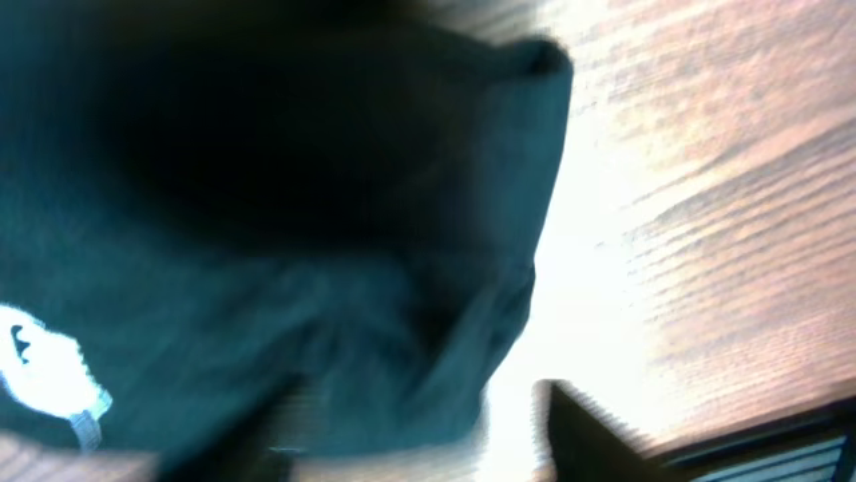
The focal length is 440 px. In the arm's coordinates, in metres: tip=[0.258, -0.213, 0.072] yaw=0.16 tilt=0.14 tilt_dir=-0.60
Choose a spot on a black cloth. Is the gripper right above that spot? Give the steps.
Black cloth: at (274, 196)
Where the gripper would land: (409, 249)
Error right in the image: about -0.043 m
Error up in the image: about 0.018 m
Image right, in the arm's axes = (cos(yaw), sin(yaw)) = (cos(0.16), sin(0.16)) = (0.987, 0.159)
Image up, in the arm's axes = (-sin(yaw), cos(yaw)) = (-0.159, 0.987)
Move = error right * image right + error up * image up = -0.043 * (0.987, 0.159) + 0.018 * (-0.159, 0.987) = (-0.045, 0.011) m
New position = tip + move = (0.258, -0.213) + (-0.045, 0.011) = (0.213, -0.202) m
Distance to move = sqrt((-0.045)^2 + 0.011^2) = 0.046 m
Lined up (within 0.02 m)? 0.046 >= 0.02, so no
